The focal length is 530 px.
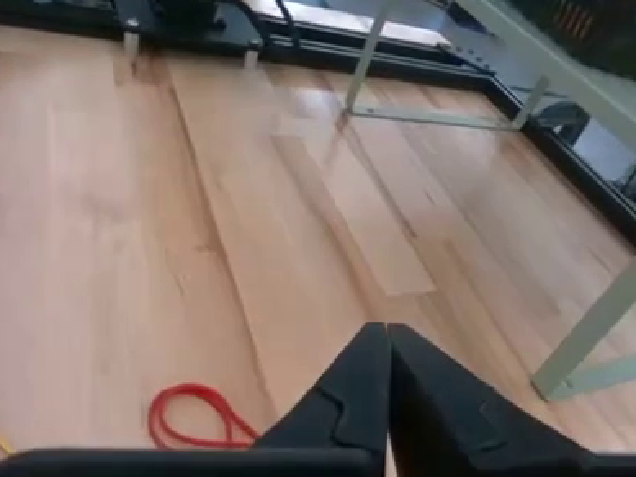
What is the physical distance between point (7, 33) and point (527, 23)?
0.392 meters

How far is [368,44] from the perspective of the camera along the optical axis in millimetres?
468

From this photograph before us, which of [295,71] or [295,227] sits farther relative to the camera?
[295,71]

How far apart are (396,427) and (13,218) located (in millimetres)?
276

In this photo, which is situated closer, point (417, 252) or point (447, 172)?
point (417, 252)

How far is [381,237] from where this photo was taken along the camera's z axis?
37.7 centimetres

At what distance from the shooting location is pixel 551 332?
0.355m

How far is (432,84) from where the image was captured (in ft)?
2.057

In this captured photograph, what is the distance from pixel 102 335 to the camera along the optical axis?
25.5 cm

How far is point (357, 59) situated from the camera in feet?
1.875

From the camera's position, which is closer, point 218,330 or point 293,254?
point 218,330

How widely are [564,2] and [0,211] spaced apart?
340 mm

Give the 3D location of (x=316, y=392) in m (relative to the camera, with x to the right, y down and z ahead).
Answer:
(0.000, 0.021, 0.073)

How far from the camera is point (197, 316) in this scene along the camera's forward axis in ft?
0.916

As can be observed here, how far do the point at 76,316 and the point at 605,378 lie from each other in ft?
1.045

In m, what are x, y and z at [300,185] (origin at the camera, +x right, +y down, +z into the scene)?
(-0.013, -0.039, 0.396)

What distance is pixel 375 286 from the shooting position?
33.6 centimetres

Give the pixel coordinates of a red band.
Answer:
(200, 415)
